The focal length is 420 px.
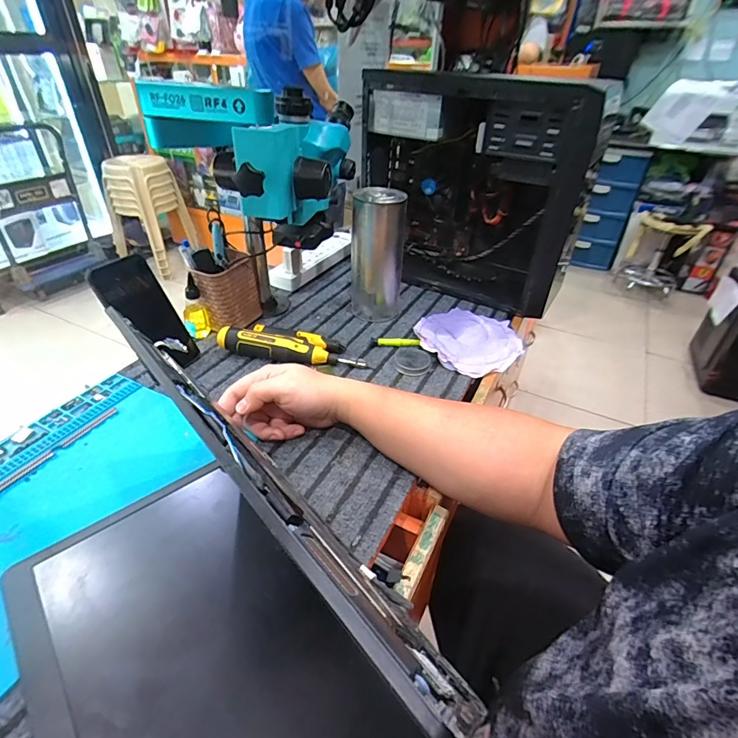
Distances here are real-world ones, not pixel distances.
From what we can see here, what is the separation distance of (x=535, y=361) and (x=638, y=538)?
1.74 m

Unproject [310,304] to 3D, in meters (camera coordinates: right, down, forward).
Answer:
(-0.109, -0.120, 0.781)

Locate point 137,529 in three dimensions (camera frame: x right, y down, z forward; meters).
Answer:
(-0.218, 0.151, 0.396)

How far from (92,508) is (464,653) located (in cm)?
46.9

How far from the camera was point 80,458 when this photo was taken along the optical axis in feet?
1.56

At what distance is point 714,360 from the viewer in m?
1.82

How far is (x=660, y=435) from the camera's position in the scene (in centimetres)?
33.1

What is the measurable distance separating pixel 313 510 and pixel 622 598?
0.909 feet

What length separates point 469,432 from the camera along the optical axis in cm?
42.5

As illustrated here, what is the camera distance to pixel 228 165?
1.841ft

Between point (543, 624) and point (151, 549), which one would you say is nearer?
point (151, 549)

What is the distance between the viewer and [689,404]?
1.81 metres

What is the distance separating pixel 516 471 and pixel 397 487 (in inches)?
4.98

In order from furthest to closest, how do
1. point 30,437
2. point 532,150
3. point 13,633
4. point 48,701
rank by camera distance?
point 532,150, point 30,437, point 13,633, point 48,701

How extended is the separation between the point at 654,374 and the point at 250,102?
2113mm

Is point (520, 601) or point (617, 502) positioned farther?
point (520, 601)

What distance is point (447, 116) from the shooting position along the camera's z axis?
727 mm

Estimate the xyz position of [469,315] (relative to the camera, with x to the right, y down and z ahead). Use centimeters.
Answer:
(17.5, -9.3, 73.4)

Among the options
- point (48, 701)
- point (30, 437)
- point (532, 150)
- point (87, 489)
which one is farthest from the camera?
point (532, 150)

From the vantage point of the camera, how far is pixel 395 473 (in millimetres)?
473

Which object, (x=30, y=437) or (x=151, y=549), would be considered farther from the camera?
(x=30, y=437)

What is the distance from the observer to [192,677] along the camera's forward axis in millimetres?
310

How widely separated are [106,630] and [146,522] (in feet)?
0.30
